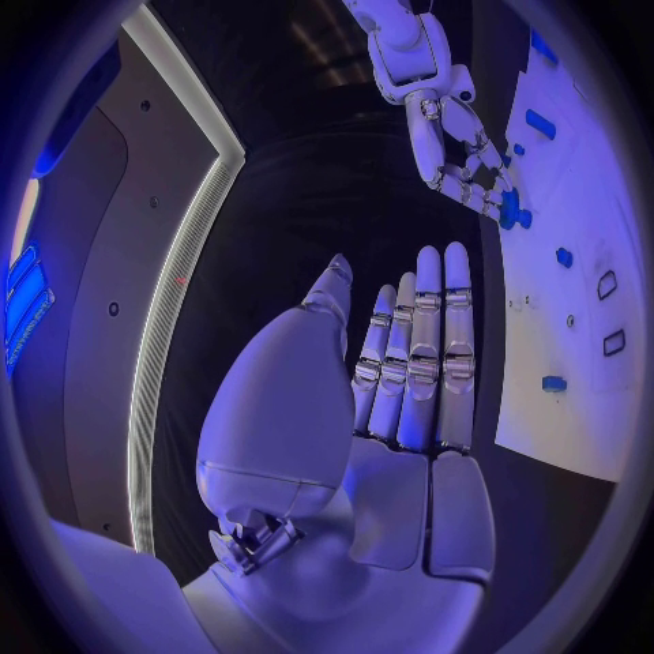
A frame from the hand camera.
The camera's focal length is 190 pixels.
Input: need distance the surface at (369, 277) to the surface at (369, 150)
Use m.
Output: About 0.656 meters.
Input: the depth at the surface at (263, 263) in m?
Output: About 0.909 meters.
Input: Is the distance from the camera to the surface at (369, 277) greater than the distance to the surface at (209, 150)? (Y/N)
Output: N.
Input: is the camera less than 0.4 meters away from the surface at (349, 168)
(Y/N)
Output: N.
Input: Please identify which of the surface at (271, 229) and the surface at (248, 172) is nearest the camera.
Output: The surface at (271, 229).
